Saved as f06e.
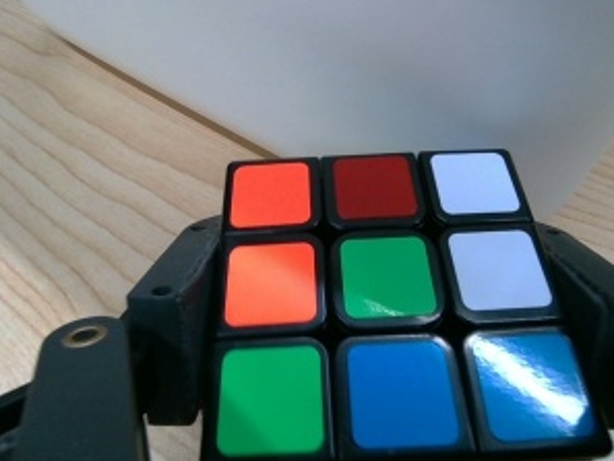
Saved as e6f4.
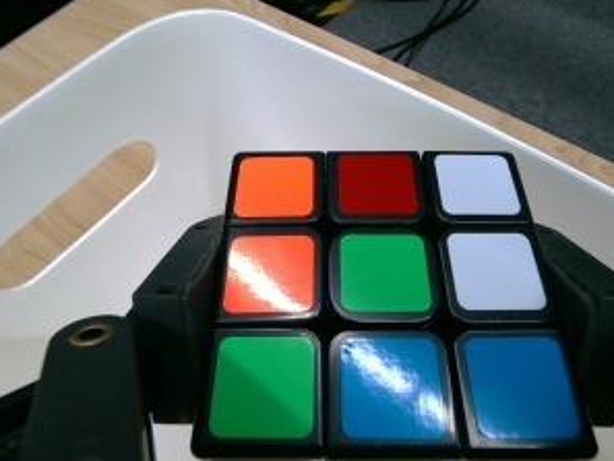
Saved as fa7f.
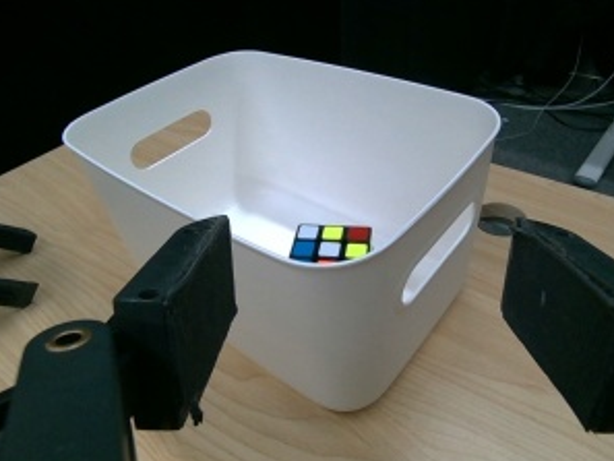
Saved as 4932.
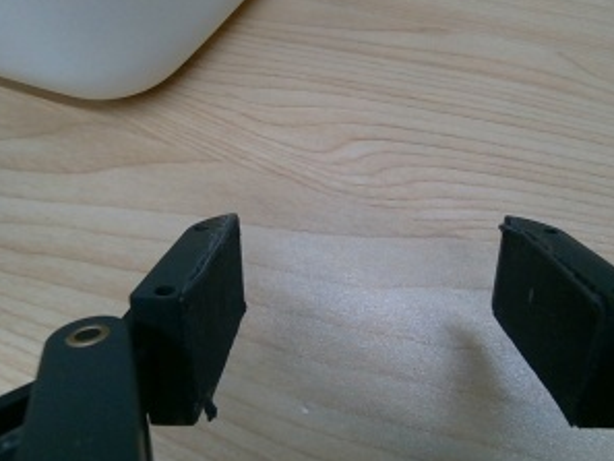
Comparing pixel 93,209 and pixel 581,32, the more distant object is pixel 581,32.
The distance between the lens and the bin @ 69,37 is 14cm.
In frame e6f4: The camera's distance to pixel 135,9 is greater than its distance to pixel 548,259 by 35cm.
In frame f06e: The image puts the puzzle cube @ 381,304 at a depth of 8cm.
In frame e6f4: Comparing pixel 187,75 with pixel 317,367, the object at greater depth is pixel 187,75.
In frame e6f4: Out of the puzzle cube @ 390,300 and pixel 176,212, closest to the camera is the puzzle cube @ 390,300.
